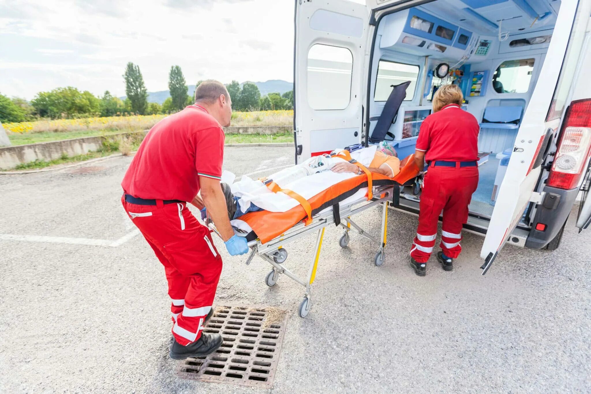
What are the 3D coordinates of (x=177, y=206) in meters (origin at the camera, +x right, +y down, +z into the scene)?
(-0.82, 0.06, 1.86)

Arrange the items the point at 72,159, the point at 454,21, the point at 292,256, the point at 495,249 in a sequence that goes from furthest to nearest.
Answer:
1. the point at 72,159
2. the point at 454,21
3. the point at 292,256
4. the point at 495,249

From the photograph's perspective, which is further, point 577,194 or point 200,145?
point 577,194

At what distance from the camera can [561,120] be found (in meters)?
2.13

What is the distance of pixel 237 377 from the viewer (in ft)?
6.32

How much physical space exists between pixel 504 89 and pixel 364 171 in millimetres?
5886

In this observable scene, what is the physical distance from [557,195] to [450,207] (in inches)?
31.6

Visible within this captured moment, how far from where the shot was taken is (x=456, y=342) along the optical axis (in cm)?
212

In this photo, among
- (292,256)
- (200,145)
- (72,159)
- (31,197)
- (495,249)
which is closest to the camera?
(200,145)

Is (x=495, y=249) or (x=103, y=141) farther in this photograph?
(x=103, y=141)

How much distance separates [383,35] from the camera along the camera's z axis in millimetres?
3971

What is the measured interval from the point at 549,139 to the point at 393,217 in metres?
2.34

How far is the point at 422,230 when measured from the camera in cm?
289

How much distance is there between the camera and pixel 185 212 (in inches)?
78.1

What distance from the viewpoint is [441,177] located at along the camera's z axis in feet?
8.77

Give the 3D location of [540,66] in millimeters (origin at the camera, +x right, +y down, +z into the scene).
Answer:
(5038, -2687, 5570)

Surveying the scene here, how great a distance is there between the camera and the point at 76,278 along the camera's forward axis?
10.0 ft

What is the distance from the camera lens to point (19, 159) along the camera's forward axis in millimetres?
7898

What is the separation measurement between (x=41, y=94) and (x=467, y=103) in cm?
5649

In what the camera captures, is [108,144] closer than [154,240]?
No

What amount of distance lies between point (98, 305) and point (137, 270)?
56 centimetres

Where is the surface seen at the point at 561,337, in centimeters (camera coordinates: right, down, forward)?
(210, 110, 213)

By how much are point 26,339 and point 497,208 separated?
3991mm
